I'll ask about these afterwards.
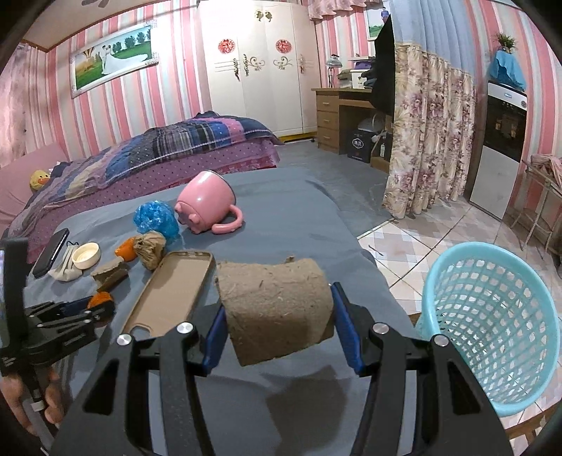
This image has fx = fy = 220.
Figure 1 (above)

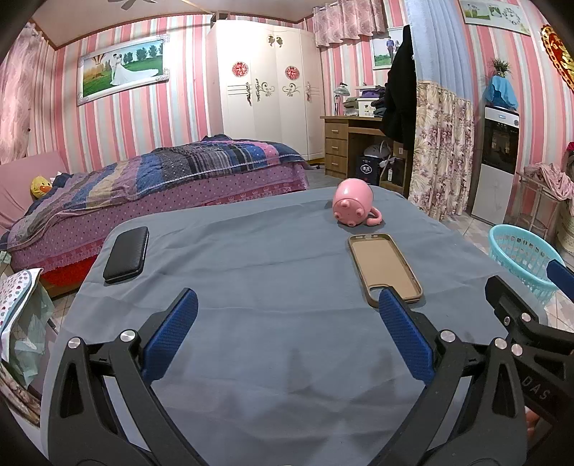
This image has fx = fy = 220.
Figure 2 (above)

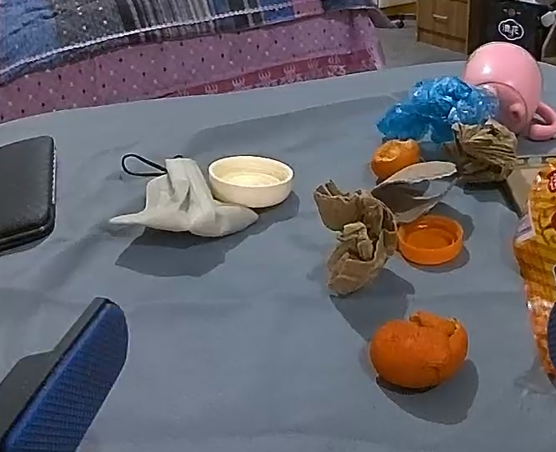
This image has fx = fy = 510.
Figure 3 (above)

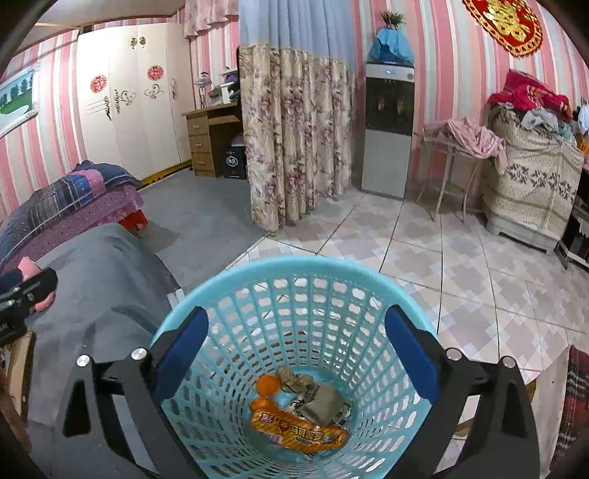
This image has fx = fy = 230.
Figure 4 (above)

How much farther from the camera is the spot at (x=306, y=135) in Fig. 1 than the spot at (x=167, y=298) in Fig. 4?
2.53 metres.
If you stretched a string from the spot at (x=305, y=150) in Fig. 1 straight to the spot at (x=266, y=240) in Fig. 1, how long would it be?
2.36 metres.
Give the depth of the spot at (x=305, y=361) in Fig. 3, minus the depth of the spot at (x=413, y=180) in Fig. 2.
-0.89 metres.
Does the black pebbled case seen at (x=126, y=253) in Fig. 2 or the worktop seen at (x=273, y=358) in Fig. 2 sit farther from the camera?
The black pebbled case.
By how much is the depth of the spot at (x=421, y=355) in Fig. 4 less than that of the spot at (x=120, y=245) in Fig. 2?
0.28 metres.
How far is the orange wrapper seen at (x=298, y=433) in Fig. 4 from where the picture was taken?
0.23 metres.
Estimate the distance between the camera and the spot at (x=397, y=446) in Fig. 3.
0.21 metres.
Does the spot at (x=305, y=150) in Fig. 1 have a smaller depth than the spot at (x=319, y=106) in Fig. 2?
Yes.
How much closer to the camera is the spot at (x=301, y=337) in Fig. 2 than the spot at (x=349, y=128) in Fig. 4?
1.15 metres.
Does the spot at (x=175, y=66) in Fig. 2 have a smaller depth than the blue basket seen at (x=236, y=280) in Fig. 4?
No.
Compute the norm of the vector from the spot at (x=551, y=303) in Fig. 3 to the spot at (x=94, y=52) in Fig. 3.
1.09 metres.
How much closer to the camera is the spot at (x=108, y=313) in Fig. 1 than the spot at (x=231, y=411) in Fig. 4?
0.07 metres.
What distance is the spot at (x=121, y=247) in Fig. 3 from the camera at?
0.34 metres.
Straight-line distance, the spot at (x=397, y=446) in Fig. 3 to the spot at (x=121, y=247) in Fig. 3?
0.22 metres.
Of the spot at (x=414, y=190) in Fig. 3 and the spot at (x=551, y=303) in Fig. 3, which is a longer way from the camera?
The spot at (x=414, y=190) in Fig. 3.
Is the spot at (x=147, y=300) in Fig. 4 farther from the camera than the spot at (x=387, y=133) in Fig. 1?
No.
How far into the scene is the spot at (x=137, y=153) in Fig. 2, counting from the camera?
2.34 metres.
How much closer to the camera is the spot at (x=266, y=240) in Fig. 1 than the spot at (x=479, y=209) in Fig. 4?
1.11 metres.
